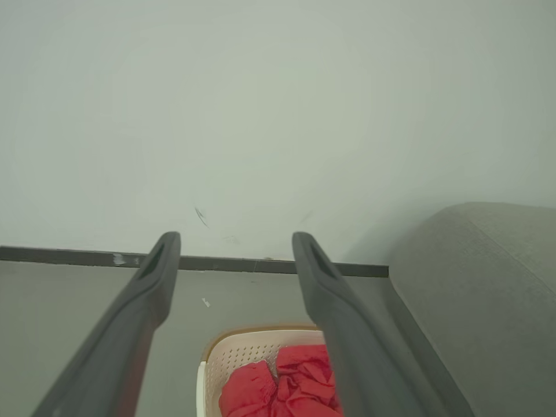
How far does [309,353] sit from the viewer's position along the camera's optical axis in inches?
18.40

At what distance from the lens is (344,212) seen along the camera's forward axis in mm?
715

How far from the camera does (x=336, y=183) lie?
66.0 centimetres

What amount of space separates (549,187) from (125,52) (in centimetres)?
103.5

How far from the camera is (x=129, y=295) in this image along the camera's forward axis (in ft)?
0.241

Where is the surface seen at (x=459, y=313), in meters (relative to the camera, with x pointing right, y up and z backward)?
(0.313, -0.182, -0.524)

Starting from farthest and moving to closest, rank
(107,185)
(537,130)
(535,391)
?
(537,130) > (107,185) > (535,391)

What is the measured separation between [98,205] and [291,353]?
19.32 inches

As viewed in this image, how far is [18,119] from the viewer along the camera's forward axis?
0.443 meters

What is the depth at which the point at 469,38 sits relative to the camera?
0.522 m

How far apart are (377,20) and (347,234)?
475mm

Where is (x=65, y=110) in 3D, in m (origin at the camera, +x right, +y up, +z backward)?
(-0.382, 0.177, -0.453)

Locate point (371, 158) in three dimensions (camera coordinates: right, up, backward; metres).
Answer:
(0.201, 0.107, -0.638)

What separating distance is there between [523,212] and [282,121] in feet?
1.649

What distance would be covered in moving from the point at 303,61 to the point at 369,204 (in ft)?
1.226

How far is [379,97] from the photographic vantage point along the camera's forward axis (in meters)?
0.559

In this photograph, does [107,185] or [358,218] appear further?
[358,218]

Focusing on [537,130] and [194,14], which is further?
[537,130]

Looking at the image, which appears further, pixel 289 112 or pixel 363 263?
pixel 363 263

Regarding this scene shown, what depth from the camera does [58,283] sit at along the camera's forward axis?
0.567 metres

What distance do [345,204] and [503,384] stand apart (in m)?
0.411

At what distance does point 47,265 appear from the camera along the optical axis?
0.594m

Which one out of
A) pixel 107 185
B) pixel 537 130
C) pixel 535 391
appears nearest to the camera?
pixel 535 391
